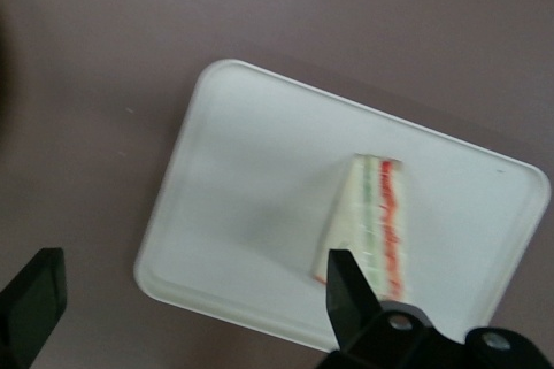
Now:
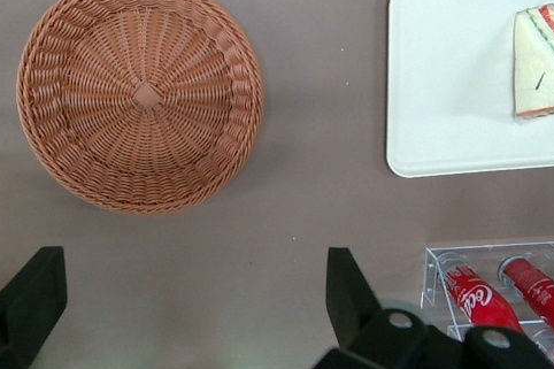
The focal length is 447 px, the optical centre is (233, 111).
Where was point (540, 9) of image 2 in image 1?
[382, 162]
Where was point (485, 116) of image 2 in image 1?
[278, 263]
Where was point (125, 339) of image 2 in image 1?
out of view
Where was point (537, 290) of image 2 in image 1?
out of view
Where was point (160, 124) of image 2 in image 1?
out of view
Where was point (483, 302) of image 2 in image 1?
out of view
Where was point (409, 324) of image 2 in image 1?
on the gripper
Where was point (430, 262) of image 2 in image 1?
out of view
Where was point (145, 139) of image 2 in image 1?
out of view
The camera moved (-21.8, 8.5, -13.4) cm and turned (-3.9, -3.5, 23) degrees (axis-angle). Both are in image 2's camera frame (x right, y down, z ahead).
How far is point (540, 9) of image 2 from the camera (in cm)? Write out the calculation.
Match in image 1: (382, 162)
Lens distortion: small
Without the rotation = (382, 162) rotated by (3.9, 3.5, -23) degrees = (414, 64)
Parallax in x = 414 - 540 = -126 px
Pixels from centre = 414 - 233 = 181 px
Depth = (focal length * move right - pixels from centre * move ahead) / parallax = (447 * (-21.8) - 181 * (-13.4)) / (-126) = (-9744.6 - (-2425.4)) / (-126) = -7319.2 / (-126) = 58.1 cm
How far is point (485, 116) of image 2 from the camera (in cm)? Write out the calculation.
Match in image 1: (278, 263)
Lens distortion: small
Without the rotation = (278, 263) rotated by (3.9, 3.5, -23) degrees = (354, 198)
Parallax in x = 354 - 485 = -131 px
Pixels from centre = 354 - 233 = 121 px
Depth = (focal length * move right - pixels from centre * move ahead) / parallax = (447 * (-21.8) - 121 * (-13.4)) / (-131) = (-9744.6 - (-1621.4)) / (-131) = -8123.2 / (-131) = 62.0 cm
